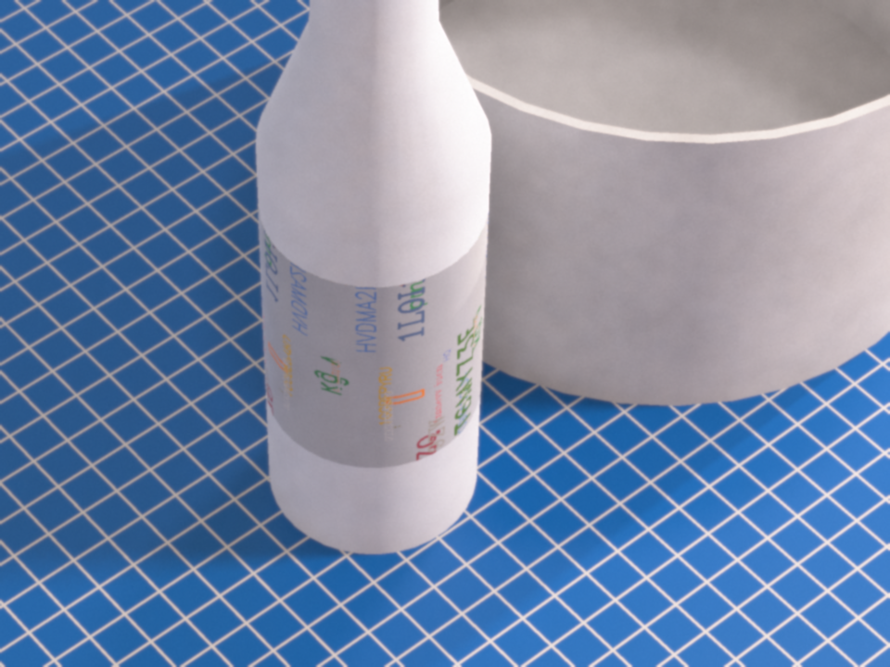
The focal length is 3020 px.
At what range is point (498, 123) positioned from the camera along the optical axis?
2.686 ft

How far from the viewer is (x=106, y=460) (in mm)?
875

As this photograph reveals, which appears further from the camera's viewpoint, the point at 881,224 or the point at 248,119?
the point at 248,119

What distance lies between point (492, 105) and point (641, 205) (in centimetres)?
4.9

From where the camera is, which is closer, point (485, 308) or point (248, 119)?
point (485, 308)

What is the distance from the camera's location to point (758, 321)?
0.87 meters

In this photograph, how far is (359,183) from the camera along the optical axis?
744mm

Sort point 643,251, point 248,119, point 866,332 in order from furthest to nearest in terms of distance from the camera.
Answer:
point 248,119
point 866,332
point 643,251

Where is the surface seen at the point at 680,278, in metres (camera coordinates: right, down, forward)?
(0.066, -0.015, 0.847)

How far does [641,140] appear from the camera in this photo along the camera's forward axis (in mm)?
803

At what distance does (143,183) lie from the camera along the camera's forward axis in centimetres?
94.6

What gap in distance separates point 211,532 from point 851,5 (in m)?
0.29

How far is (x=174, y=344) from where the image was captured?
0.90 meters

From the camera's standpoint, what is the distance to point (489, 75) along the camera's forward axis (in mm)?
974

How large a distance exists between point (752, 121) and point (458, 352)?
0.653ft

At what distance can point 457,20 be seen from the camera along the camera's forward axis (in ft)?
3.25

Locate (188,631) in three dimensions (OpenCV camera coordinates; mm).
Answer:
(-71, 83, 837)

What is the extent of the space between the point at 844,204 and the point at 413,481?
14.2cm

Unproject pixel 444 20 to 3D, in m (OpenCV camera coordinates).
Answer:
(0.000, -0.103, 0.990)

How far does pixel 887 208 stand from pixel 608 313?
8.4 centimetres

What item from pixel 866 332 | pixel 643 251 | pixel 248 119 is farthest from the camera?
pixel 248 119

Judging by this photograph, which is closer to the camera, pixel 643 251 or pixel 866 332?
pixel 643 251

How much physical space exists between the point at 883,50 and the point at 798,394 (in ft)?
0.48
